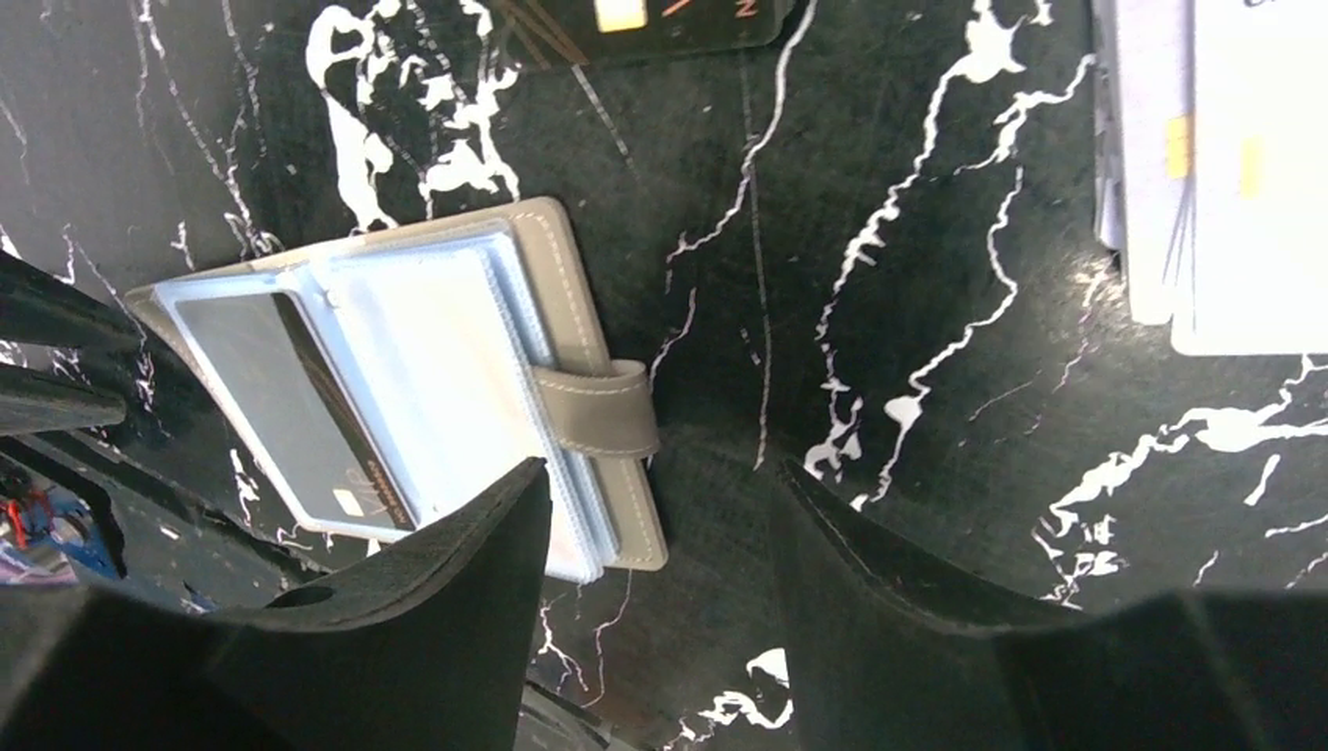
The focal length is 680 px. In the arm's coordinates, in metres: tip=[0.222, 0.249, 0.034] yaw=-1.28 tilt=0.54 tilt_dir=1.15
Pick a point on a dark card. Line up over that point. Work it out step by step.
Dark card: at (313, 415)
Spot straight below the gripper: (692, 418)
Error right in the picture ≈ -0.117 m
Error up in the picture ≈ -0.021 m
Picture right, in the arm's axes = (cos(yaw), sin(yaw)) = (cos(-1.28), sin(-1.28)) = (0.287, -0.958)
Picture up, in the arm's axes = (-sin(yaw), cos(yaw)) = (0.958, 0.287)
Move = error right × picture right + error up × picture up = -0.117 × (0.287, -0.958) + (-0.021) × (0.958, 0.287) = (-0.054, 0.106) m
New position = tip + move = (0.222, 0.249) + (-0.054, 0.106) = (0.168, 0.355) m
Distance to move = √((-0.054)² + 0.106²) = 0.119 m
Lined up before the move (within 0.02 m)? 0.119 ≥ 0.02, so no
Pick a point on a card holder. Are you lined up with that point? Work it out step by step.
Card holder: at (556, 298)
Spot straight below the gripper: (692, 418)
Error right in the picture ≈ -0.032 m
Error up in the picture ≈ 0.029 m
Picture right, in the arm's axes = (cos(yaw), sin(yaw)) = (cos(-1.28), sin(-1.28)) = (0.287, -0.958)
Picture up, in the arm's axes = (-sin(yaw), cos(yaw)) = (0.958, 0.287)
Move = error right × picture right + error up × picture up = -0.032 × (0.287, -0.958) + 0.029 × (0.958, 0.287) = (0.019, 0.039) m
New position = tip + move = (0.222, 0.249) + (0.019, 0.039) = (0.241, 0.288) m
Distance to move = √(0.019² + 0.039²) = 0.043 m
Lined up (within 0.02 m)? 0.043 ≥ 0.02, so no
